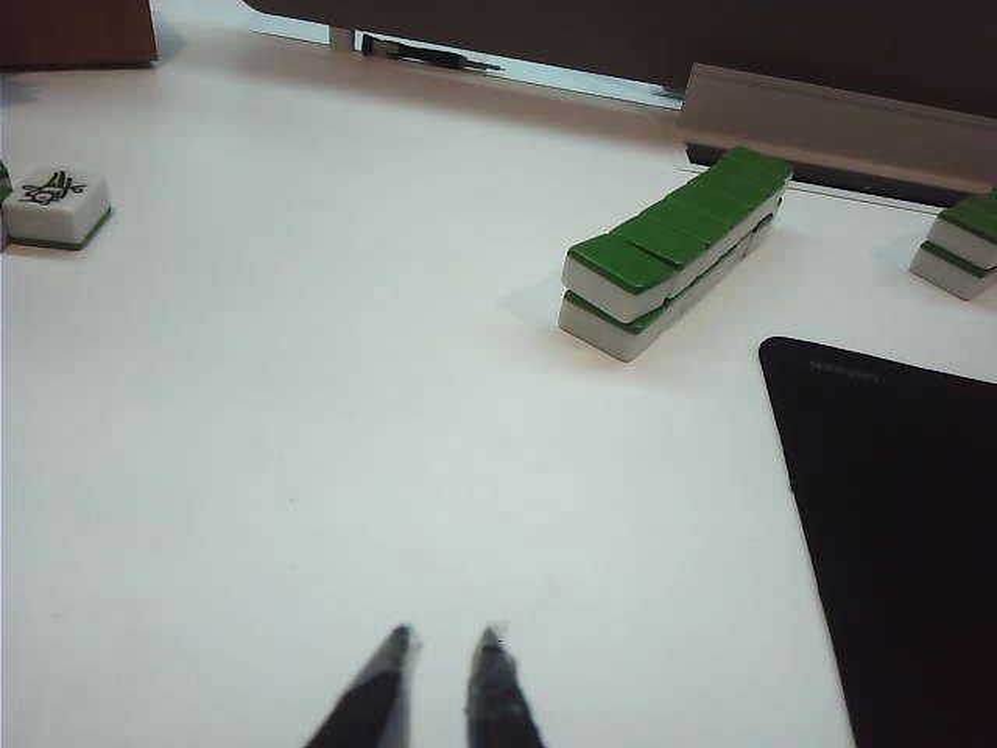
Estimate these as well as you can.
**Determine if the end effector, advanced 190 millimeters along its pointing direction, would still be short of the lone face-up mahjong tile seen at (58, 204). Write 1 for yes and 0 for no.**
1

